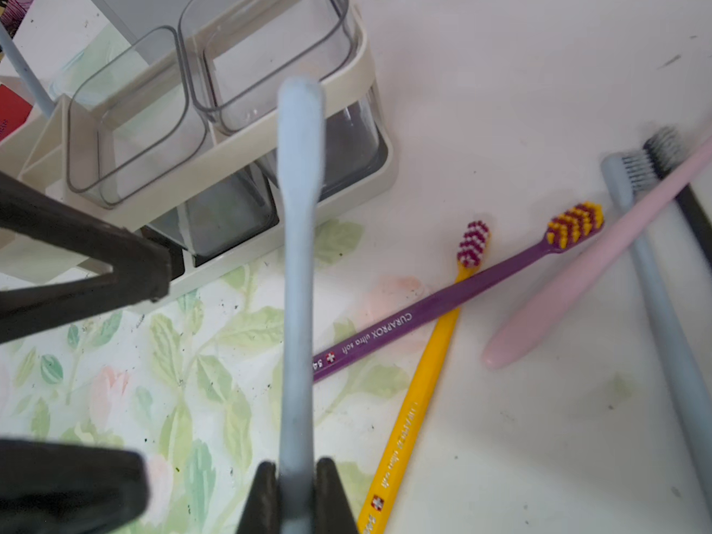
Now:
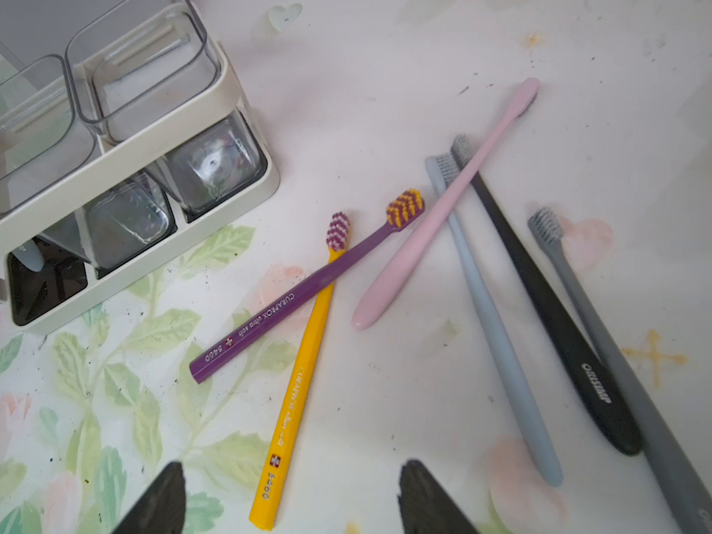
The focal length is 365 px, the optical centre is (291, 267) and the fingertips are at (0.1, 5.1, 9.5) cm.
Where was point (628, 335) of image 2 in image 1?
out of view
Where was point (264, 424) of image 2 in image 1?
[364, 455]
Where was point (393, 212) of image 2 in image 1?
[558, 230]
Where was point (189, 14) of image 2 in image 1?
out of view
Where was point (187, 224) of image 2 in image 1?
[289, 217]
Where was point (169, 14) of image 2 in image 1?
out of view
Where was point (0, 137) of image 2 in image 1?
[109, 115]
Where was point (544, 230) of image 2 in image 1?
out of view
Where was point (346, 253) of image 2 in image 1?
[482, 273]
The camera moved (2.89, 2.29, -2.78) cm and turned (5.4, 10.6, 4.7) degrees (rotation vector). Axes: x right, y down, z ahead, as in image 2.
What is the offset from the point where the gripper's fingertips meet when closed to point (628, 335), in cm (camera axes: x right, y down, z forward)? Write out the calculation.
Same point in image 1: out of view, so can't triangulate
Estimated depth ≈ 19.2 cm
Right of the camera ≈ 17.8 cm
Down from the camera ≈ 3.3 cm
From the fingertips = (right, down, depth) − fingertips = (17.8, 3.3, 19.2) − (0.1, 5.1, 9.5) = (17.7, -1.8, 9.7) cm
If I closed now, would that point be between the fingertips? no
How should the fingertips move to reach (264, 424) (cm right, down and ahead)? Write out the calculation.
Same point in image 1: (364, 455)
Lens distortion: small
Corrected for the turn = (364, 455) rotated by (-5.4, -10.6, -4.7) degrees = (315, 491)
Parallax in y = 491 − 424 = 67 px
Pixels from centre = 491 − 267 = 224 px
Depth = (focal length × move down − pixels from centre × move ahead) ÷ parallax = (365 × 2.29 − 224 × (-2.78)) ÷ 67 = (835.85 − (-622.72)) ÷ 67 = 1458.57 ÷ 67 = 21.8 cm
Right of the camera ≈ -1.6 cm
Down from the camera ≈ 8.7 cm
From the fingertips = (right, down, depth) − fingertips = (-1.6, 8.7, 21.8) − (0.1, 5.1, 9.5) = (-1.7, 3.6, 12.3) cm
If I closed now, would that point be between the fingertips? no
